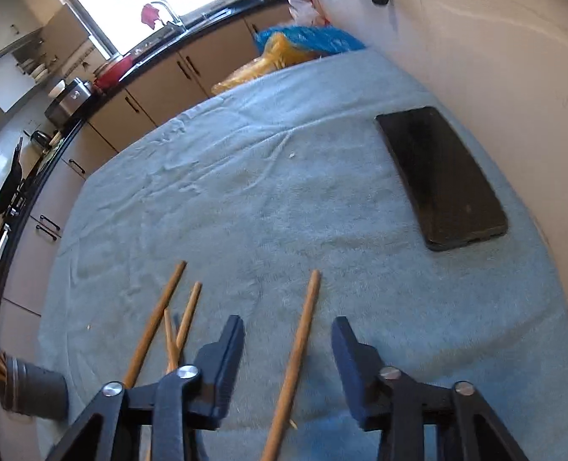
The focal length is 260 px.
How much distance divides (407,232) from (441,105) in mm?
187

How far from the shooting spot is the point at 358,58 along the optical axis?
0.354 meters

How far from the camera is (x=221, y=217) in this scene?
0.822 feet

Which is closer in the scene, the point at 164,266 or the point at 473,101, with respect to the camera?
the point at 164,266

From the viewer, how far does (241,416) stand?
146 mm

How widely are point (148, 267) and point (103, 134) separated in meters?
1.564

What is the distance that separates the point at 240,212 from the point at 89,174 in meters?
1.422

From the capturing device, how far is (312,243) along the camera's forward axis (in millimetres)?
202

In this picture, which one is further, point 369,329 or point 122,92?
point 122,92

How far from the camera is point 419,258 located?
167 mm

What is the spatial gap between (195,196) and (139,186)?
0.469 ft

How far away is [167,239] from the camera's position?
264mm

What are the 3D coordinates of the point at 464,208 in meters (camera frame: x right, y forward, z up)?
(0.139, 0.165, 0.020)

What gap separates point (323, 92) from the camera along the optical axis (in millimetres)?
316

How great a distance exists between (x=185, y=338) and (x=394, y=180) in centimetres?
22.4

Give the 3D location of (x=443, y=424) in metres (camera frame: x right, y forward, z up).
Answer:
(0.053, 0.054, -0.062)

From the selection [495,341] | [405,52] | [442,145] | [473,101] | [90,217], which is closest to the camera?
[495,341]

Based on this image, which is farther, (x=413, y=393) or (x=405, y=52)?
(x=405, y=52)

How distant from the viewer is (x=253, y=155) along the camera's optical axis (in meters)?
0.285

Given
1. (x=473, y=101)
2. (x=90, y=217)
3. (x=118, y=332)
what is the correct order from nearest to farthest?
1. (x=118, y=332)
2. (x=473, y=101)
3. (x=90, y=217)

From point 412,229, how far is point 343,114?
6.57 inches

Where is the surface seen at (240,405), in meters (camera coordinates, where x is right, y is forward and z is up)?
(-0.031, 0.151, -0.122)

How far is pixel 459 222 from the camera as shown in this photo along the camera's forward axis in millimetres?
162
